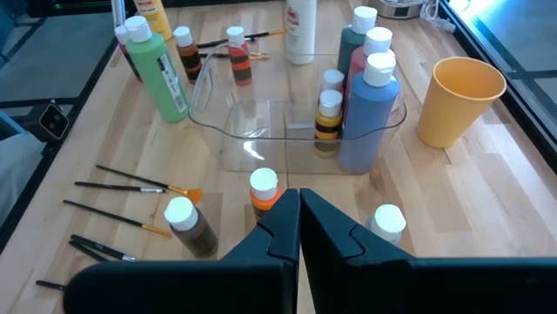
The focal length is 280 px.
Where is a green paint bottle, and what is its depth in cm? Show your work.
Pixel: (145, 47)
Endpoints: (132, 17), (180, 120)
Apparent size = sqrt((180 - 132)^2 + (120 - 17)^2) = 114 px
True size: about 16.1 cm
Depth = focal length * true size / apparent size = 280 * 16.1 / 114 = 39.5 cm
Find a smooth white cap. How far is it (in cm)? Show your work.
Pixel: (180, 213)
Endpoints: (170, 202), (193, 225)
Apparent size = sqrt((193 - 170)^2 + (225 - 202)^2) = 33 px
True size: about 3.1 cm
Depth = focal length * true size / apparent size = 280 * 3.1 / 33 = 26.3 cm
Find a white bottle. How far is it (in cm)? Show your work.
Pixel: (297, 24)
Endpoints: (288, 32), (315, 32)
Apparent size = 315 - 288 = 27 px
True size: about 4.8 cm
Depth = focal length * true size / apparent size = 280 * 4.8 / 27 = 49.8 cm
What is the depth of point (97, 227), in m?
0.364
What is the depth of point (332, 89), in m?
0.355
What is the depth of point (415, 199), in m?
0.364
